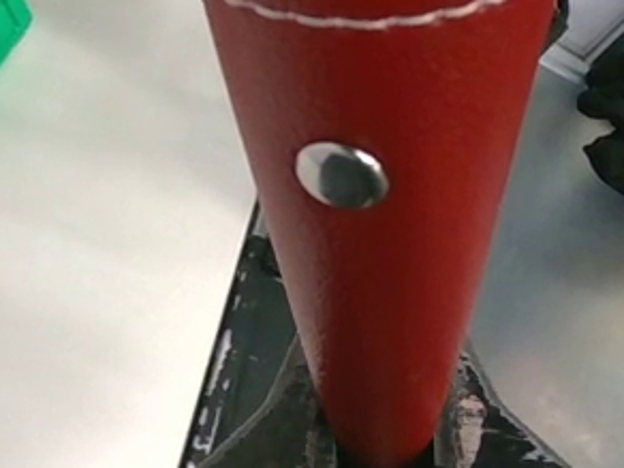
Question: Given the spot at (533,310) and the spot at (274,330), return the one closer to the camera.
Answer: spot at (274,330)

Question: Given the spot at (41,167) and the spot at (283,67), return the one closer to the camera.
Answer: spot at (283,67)

Question: Given the spot at (535,112) and the spot at (195,394), return the one closer to the camera.
Answer: spot at (195,394)

Question: From where this photo was taken, how far away is the spot at (5,214)? Give it in centimetres. No need to be exact. Number only.
Answer: 58

Question: Tell me how far it is between the spot at (195,394) and the spot at (41,167). Give it in centimetres. No need to be exact. Number only.
Answer: 18

